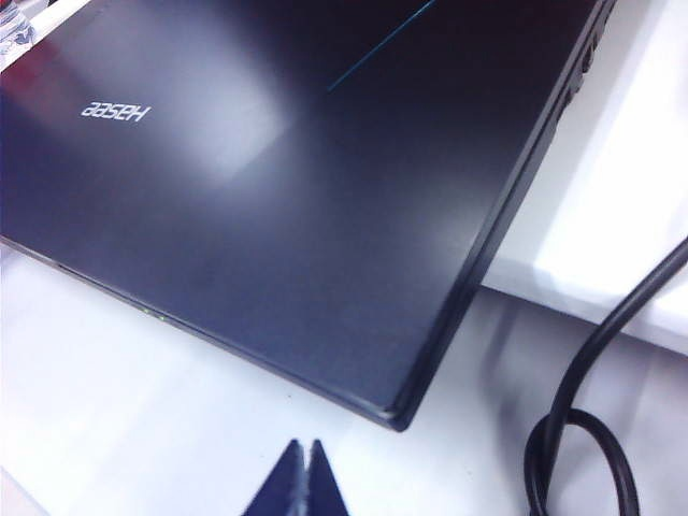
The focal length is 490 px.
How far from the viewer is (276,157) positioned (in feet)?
0.550

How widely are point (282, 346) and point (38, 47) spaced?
348mm

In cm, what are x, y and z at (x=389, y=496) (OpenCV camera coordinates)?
(1.3, 8.1, 16.5)

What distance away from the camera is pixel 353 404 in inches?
4.19

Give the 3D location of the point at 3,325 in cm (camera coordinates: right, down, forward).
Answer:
(-19.5, 3.9, 27.6)

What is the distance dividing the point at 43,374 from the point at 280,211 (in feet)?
0.580

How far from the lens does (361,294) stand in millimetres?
121

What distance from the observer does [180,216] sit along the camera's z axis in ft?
0.540

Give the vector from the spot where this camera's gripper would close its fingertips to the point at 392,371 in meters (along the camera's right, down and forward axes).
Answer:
(0.018, -0.012, 0.011)

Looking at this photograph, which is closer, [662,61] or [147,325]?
[662,61]

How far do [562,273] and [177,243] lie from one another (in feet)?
0.376

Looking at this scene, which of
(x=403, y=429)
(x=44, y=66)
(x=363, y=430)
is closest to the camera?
(x=403, y=429)

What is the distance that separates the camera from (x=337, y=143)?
16.1 cm

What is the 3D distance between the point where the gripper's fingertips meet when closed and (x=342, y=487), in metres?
0.087

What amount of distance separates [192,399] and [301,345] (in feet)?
0.373

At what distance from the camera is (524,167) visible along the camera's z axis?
136 millimetres

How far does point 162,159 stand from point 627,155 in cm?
16.1

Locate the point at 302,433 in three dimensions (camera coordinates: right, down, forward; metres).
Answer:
(-0.018, 0.067, 0.186)

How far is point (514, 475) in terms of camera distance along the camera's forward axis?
15.9cm

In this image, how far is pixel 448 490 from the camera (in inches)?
6.35

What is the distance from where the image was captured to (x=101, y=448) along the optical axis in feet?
0.680

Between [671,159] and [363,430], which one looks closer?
[671,159]

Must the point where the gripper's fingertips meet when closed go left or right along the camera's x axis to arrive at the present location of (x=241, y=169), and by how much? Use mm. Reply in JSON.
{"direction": "left", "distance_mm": 29}

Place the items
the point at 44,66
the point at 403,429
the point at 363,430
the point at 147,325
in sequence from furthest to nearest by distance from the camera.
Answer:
the point at 44,66 → the point at 147,325 → the point at 363,430 → the point at 403,429

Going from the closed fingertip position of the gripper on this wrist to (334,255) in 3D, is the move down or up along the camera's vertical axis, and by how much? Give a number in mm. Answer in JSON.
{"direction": "up", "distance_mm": 37}

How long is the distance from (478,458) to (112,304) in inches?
7.81

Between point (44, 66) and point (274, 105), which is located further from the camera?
point (44, 66)
